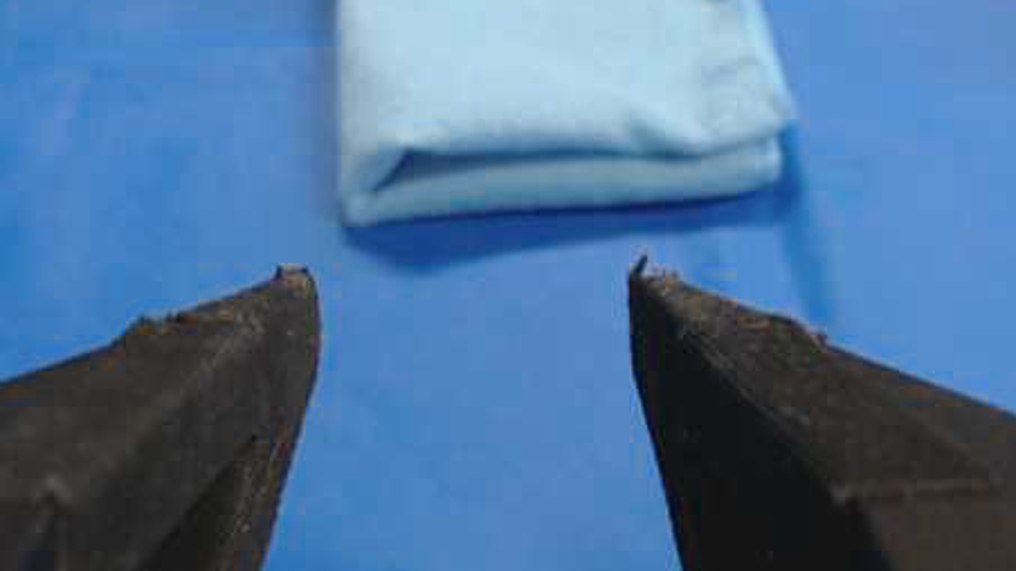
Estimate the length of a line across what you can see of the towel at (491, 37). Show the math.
Real size: about 14.1 cm
Edges: (339, 51), (762, 14)
Size in the image = sqrt((762 - 339)^2 + (51 - 14)^2) = 425 px
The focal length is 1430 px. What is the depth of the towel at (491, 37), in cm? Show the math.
Depth = focal length * real size / size in the image = 1430 * 14.1 / 425 = 47.4 cm
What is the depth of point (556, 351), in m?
0.408
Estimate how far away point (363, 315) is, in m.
0.422
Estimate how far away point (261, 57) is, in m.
0.507
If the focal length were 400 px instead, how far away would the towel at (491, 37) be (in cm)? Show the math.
Depth = focal length * real size / size in the image = 400 * 14.1 / 425 = 13.3 cm
